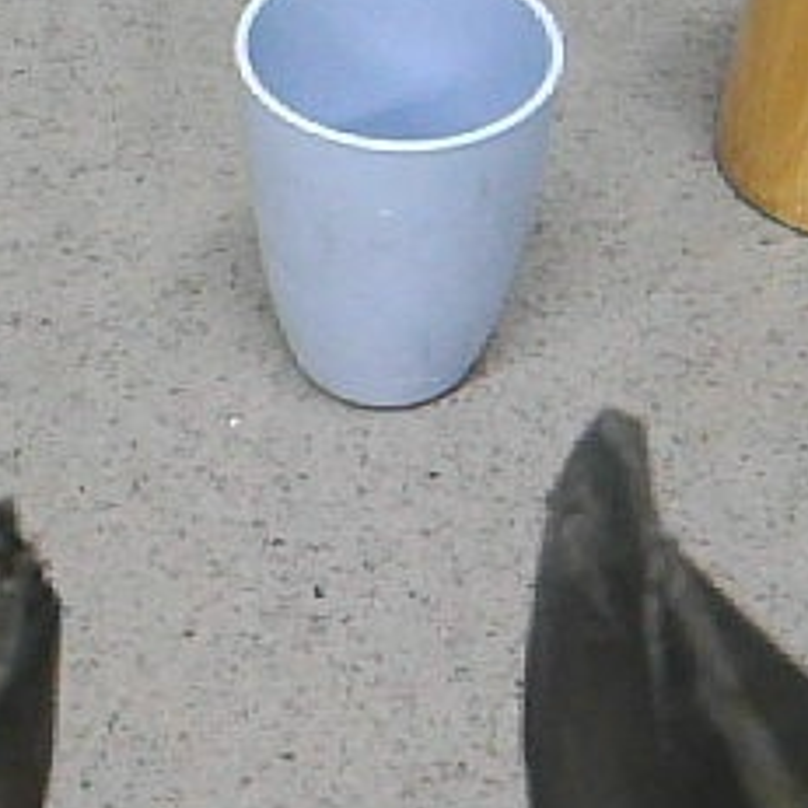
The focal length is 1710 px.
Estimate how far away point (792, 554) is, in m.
0.430
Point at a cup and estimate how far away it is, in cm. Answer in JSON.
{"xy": [400, 71], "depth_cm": 45.5}
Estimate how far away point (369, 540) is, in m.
0.432
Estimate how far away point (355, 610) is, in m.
0.417
